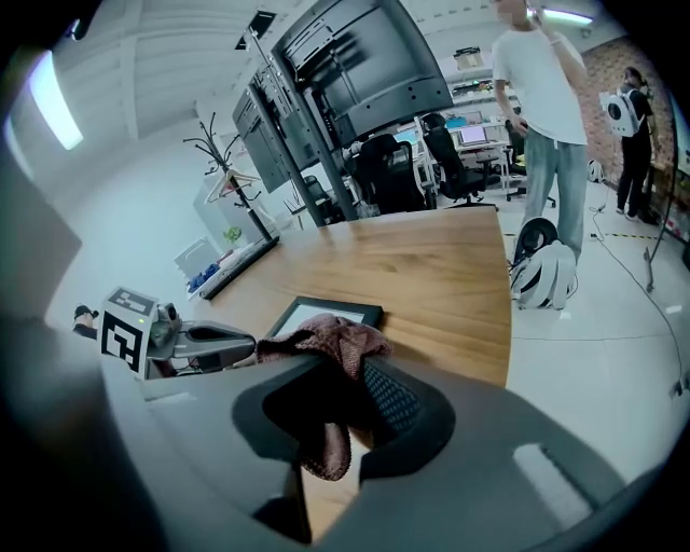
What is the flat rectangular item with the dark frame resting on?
It is resting on the wooden table.

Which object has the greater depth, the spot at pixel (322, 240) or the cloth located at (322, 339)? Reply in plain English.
The spot at pixel (322, 240), I'd say.

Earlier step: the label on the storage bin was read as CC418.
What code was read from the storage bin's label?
CC418

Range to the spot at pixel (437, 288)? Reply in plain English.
I'd estimate 0.178 meters.

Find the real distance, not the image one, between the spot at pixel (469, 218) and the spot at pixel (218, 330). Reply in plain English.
~0.464 meters

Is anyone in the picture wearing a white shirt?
Yes, a person standing at the upper right is wearing a white shirt.

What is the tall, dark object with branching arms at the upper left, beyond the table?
It is a coat rack.

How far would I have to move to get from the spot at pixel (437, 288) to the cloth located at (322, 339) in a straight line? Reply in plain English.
Straight line: 0.147 meters.

